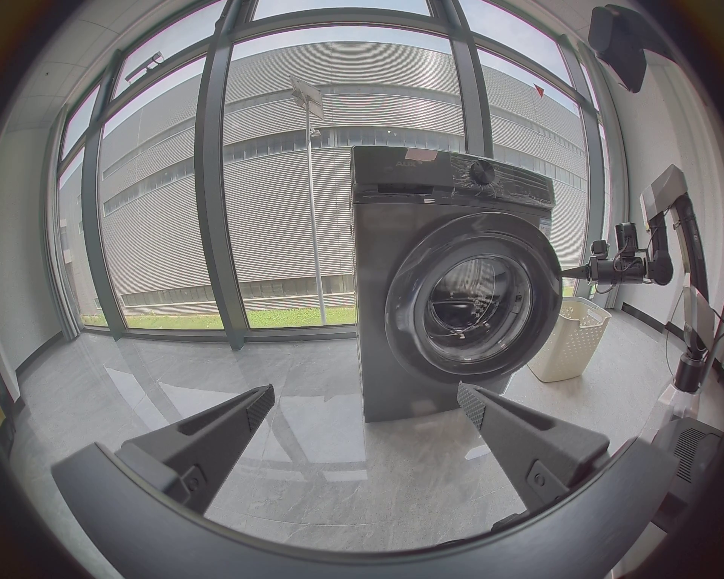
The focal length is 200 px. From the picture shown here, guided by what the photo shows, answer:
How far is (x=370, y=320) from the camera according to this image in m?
0.467

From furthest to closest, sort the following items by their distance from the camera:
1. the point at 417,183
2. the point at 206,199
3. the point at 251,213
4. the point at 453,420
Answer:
1. the point at 251,213
2. the point at 206,199
3. the point at 453,420
4. the point at 417,183

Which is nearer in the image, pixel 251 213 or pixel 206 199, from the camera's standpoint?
pixel 206 199

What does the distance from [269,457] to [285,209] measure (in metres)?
1.098

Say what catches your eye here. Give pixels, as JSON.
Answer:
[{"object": "basket", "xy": [568, 339]}]

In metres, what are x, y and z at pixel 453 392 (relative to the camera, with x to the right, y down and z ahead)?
(0.320, 0.360, 0.594)

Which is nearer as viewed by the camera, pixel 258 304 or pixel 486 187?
pixel 486 187

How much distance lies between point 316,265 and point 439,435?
97.4cm

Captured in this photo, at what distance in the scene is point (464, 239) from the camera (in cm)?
42.0

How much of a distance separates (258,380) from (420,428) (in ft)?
2.434

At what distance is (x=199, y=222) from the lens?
2.597 feet

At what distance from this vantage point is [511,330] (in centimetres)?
52.5

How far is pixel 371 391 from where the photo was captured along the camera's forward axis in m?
0.552

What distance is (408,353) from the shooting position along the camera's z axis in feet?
1.555

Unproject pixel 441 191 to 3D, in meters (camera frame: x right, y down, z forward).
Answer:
(0.170, -0.205, 0.370)

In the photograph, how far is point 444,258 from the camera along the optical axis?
0.431 metres

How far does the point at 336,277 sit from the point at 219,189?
0.830 meters

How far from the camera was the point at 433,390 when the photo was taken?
57.9 centimetres
